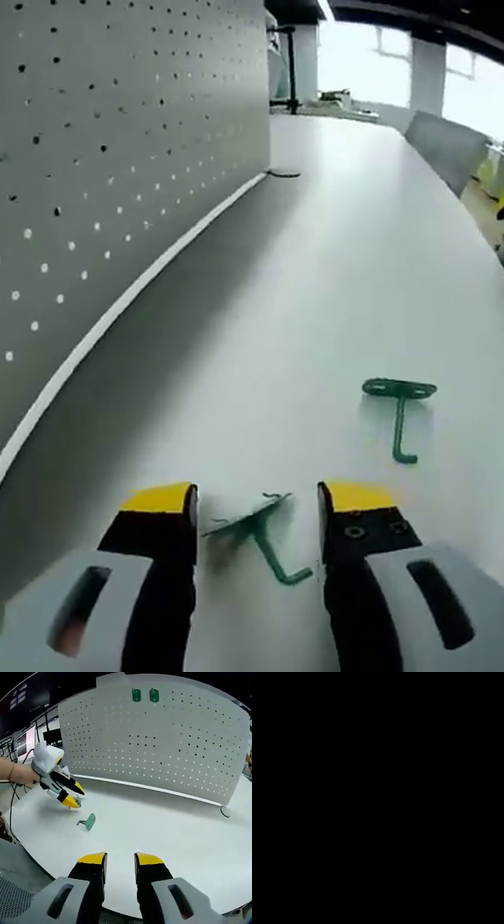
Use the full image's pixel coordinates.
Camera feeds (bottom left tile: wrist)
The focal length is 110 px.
The distance from the camera to the pegboard @ <165, 740> is 27.5 centimeters.
The image puts the surface at <156, 746> at a depth of 29.5 centimeters.
In the depth comparison of the surface at <54, 721> and the surface at <179, 742>, the closer one is the surface at <179, 742>.
Measured point to point, the pegboard @ <165, 740> and the surface at <138, 734> are 7.9 centimeters apart.
